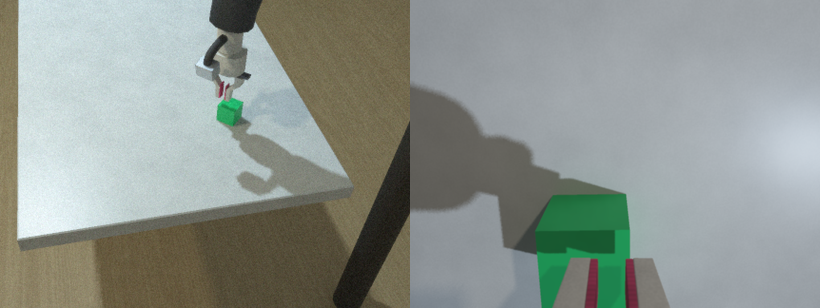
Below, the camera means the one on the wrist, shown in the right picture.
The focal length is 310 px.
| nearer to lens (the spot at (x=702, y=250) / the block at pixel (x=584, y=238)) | block at pixel (x=584, y=238) |
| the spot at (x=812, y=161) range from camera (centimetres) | 14.1 |
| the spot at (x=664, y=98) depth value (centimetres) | 13.3 |
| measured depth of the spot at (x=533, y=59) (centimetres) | 12.9 |
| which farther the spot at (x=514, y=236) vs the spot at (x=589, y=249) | spot at (x=514, y=236) |
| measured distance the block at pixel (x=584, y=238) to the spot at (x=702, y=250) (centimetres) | 6.9 |
